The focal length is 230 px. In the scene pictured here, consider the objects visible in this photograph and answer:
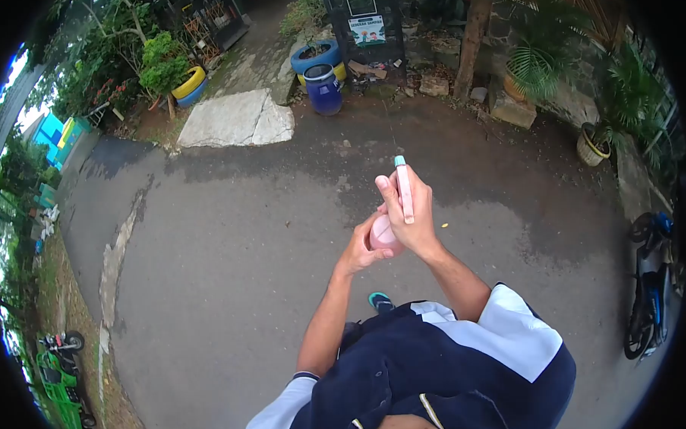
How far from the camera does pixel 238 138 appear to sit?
247.4cm

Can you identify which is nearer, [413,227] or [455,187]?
[413,227]

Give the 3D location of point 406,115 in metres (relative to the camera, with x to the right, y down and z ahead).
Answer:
(0.652, -1.009, 2.178)

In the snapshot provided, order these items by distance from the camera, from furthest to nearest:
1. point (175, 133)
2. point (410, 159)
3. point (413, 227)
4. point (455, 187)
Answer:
point (175, 133), point (410, 159), point (455, 187), point (413, 227)

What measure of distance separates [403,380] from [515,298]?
0.248 m

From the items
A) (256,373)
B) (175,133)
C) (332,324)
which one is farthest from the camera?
(175,133)

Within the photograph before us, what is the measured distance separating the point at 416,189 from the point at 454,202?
63.89 inches

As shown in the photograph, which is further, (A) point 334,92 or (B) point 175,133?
(B) point 175,133

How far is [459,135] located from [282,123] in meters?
1.849

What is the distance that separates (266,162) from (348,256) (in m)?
1.989

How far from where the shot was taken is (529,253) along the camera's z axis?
144.4 cm

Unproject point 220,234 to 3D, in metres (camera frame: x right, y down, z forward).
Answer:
(-1.155, 0.192, 1.977)

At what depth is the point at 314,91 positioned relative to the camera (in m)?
1.964

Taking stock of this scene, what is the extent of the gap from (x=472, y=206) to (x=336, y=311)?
166.7 cm

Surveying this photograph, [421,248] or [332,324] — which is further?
[332,324]

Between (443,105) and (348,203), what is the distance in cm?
149.2

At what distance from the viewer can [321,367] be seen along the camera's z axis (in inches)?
16.39

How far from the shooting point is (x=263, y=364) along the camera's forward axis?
1.355m

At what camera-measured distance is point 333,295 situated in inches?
18.52

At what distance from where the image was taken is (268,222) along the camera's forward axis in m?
1.937

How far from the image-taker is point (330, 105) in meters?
2.149

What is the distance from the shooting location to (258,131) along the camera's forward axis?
242.0cm

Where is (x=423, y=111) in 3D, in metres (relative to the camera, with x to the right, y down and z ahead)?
(0.849, -1.075, 2.162)
